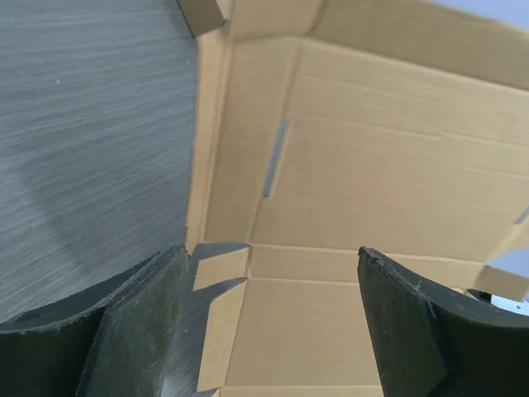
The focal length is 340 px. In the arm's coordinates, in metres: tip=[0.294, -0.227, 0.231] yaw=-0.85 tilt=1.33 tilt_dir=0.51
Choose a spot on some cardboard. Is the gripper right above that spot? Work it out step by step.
Cardboard: pixel (385, 125)
Where the gripper would land: (116, 300)
Gap right in the picture ~ 0.059 m
Gap up in the picture ~ 0.077 m
Picture right, in the arm's axes = (cos(yaw), sin(yaw)) = (cos(-0.85), sin(-0.85)) = (0.660, -0.751)
Picture up, in the arm's axes = (-sin(yaw), cos(yaw)) = (0.751, 0.660)
Move = gap right * picture right + gap up * picture up = 0.059 * (0.660, -0.751) + 0.077 * (0.751, 0.660) = (0.097, 0.007) m
Target = tip + move = (0.294, -0.227) + (0.097, 0.007) = (0.391, -0.220) m
Length of the move = sqrt(0.097**2 + 0.007**2) = 0.097 m
Lined up (within 0.02 m)? 0.097 >= 0.02, so no
